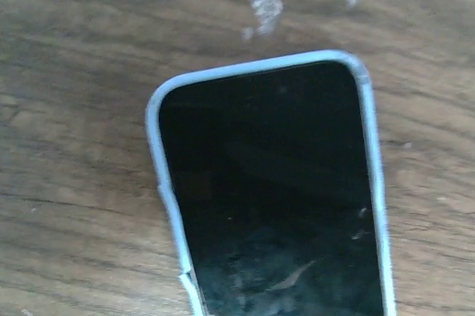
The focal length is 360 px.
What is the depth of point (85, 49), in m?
0.113
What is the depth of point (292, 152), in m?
0.125
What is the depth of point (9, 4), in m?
0.107
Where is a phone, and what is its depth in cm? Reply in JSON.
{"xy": [265, 145], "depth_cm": 12.2}
